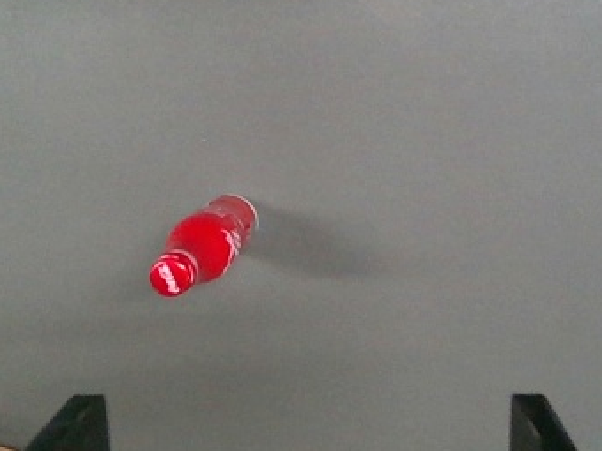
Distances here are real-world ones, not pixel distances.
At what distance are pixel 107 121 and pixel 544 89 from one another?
1.291 feet

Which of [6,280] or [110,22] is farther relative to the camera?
[6,280]

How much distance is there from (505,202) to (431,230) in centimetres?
7.2

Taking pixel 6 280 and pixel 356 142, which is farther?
pixel 6 280

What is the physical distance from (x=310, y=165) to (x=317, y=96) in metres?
0.063

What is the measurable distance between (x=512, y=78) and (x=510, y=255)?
0.529 ft

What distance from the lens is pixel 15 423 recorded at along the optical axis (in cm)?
72.8

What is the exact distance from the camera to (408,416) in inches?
26.88

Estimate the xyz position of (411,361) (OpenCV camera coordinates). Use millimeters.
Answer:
(105, 128, 669)

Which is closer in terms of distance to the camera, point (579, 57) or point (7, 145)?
point (579, 57)

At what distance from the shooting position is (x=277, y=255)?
656mm

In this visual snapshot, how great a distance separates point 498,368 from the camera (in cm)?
66.5

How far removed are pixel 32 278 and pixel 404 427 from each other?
380 mm

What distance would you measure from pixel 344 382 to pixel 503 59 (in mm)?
335

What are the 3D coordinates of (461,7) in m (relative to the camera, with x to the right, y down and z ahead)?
(0.139, -0.189, 0.591)

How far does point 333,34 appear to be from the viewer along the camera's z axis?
1.997ft

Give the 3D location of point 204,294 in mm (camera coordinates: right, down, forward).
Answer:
(-90, 64, 672)

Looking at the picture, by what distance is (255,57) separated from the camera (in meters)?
0.621

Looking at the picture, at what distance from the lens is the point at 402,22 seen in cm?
60.0

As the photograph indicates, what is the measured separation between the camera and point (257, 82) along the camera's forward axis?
2.053 ft

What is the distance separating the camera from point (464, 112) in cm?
61.1
